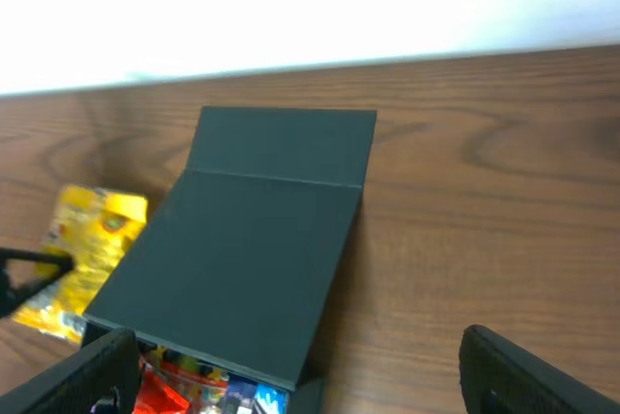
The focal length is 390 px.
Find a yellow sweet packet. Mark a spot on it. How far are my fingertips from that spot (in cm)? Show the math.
Where the fingertips would meet: at (293, 357), depth ≈ 9.5 cm
Yellow sweet packet: at (98, 217), depth ≈ 41.3 cm
Ahead = object depth - fingertip depth = 41.3 - 9.5 = 31.8 cm
Right of the fingertips ≈ -20.8 cm
Down from the fingertips ≈ -3.1 cm
Distance = √(ahead² + right² + down²) = √(31.8² + (-20.8)² + (-3.1)²) = 38.1 cm
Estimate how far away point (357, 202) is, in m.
0.34
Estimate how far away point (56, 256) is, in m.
0.39
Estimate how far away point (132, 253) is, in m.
0.37
